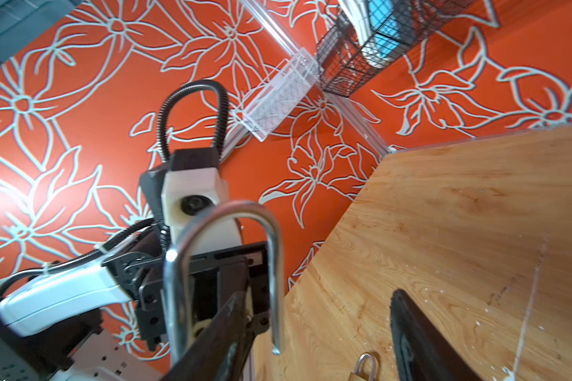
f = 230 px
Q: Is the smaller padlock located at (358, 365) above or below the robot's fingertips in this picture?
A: Below
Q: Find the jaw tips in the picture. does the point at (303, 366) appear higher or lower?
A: Lower
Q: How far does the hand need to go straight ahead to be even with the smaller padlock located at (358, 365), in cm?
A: About 13.6cm
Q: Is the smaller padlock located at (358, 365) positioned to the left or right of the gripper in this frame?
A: Right
